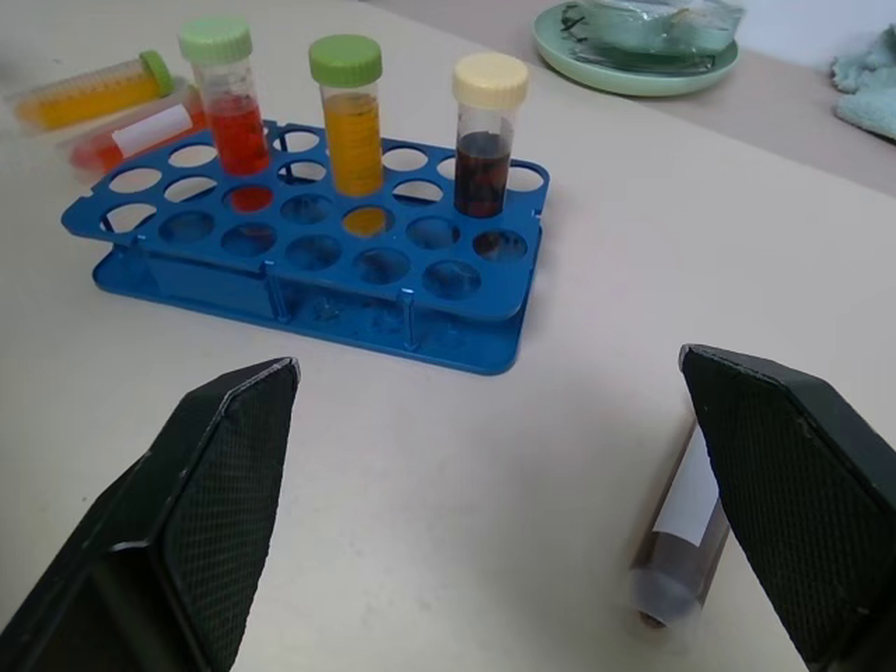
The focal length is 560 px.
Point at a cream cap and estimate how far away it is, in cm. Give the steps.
Position in the image: (490, 80)
Edge pixels: (454, 81), (527, 81)
Size in the image = 527 − 454 = 73 px
True size ≈ 3.2 cm
Distance = focal length × true size / size in the image = 560 × 3.2 / 73 = 24.5 cm
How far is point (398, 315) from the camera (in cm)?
29.0
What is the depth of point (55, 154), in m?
0.389
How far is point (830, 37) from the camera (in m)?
0.514
